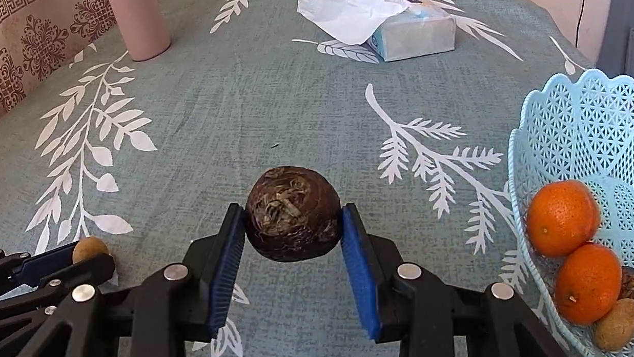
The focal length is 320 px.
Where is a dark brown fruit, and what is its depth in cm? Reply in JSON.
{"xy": [293, 221], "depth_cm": 11.1}
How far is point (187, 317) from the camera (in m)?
0.06
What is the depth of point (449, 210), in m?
0.17
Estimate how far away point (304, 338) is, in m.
0.13
